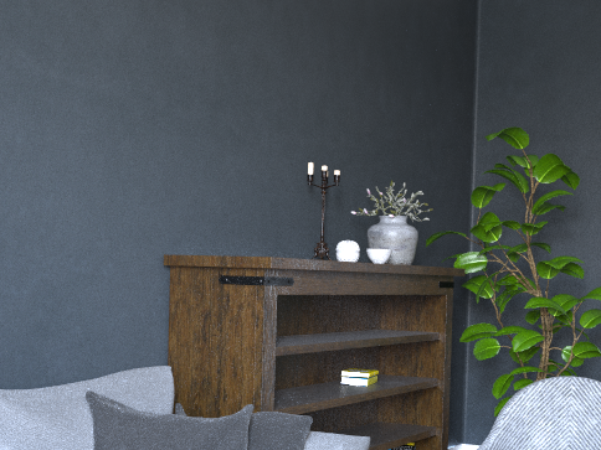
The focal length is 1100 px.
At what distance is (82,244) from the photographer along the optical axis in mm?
3670

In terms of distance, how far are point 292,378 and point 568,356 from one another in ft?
5.13

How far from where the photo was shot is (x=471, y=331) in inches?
232

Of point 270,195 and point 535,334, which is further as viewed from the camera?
point 535,334

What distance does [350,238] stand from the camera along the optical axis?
5.41 m

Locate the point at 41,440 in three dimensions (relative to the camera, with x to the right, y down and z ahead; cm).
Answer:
(-69, 58, 293)

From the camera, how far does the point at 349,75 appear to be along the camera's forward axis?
17.7 ft

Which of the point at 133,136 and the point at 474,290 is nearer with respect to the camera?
the point at 133,136

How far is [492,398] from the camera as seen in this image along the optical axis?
6748mm

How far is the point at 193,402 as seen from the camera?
398 cm

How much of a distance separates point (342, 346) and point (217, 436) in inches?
54.7

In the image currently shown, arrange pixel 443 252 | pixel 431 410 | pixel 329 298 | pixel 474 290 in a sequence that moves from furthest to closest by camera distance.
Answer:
1. pixel 443 252
2. pixel 474 290
3. pixel 431 410
4. pixel 329 298

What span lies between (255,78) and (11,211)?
152 cm

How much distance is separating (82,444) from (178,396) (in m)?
1.00

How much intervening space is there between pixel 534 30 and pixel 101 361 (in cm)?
403

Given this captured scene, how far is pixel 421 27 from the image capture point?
243 inches

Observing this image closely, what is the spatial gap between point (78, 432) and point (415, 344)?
275cm

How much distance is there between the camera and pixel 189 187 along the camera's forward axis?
13.8 ft

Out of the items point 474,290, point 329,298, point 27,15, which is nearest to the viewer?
point 27,15

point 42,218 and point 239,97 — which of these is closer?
point 42,218

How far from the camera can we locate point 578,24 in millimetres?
6635

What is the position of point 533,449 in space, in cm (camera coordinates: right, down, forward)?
(73, 71, 340)

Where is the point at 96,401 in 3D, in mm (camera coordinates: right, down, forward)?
(-580, 501, 3131)
